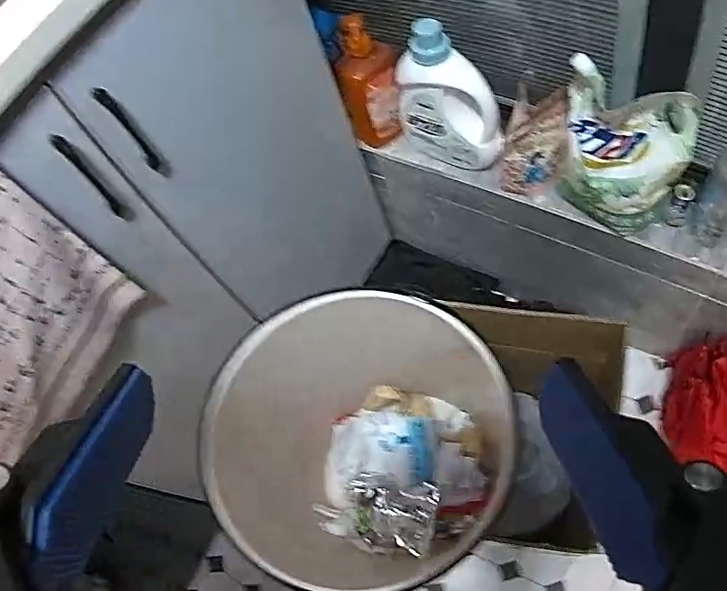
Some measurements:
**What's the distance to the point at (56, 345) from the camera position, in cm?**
51.1

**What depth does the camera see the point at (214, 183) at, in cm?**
65.6

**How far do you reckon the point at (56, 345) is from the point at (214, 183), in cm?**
27.7

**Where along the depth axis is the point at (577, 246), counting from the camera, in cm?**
85.3

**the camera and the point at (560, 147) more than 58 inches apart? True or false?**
False

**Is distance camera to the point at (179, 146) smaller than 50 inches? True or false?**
True

